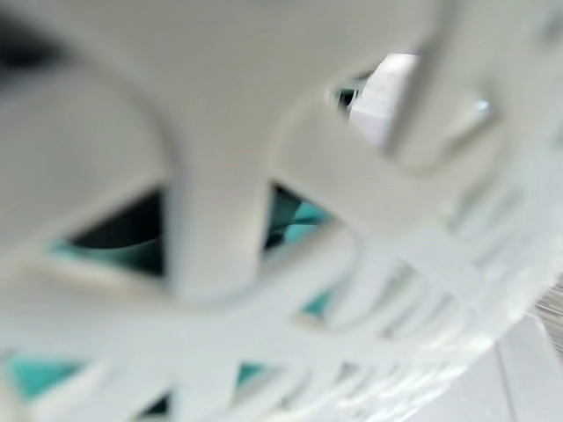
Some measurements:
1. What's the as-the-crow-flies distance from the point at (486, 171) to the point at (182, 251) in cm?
6.9
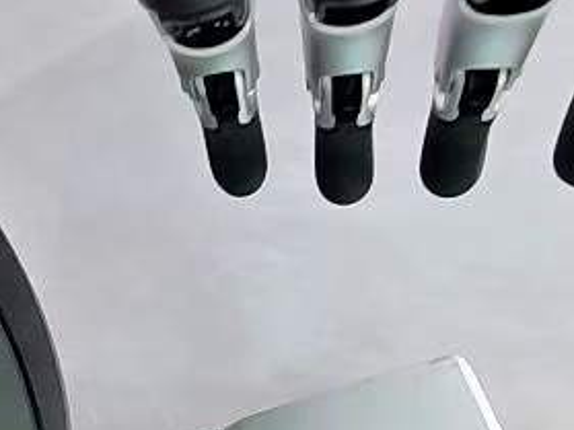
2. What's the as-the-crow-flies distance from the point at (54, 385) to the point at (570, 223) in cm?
56.4
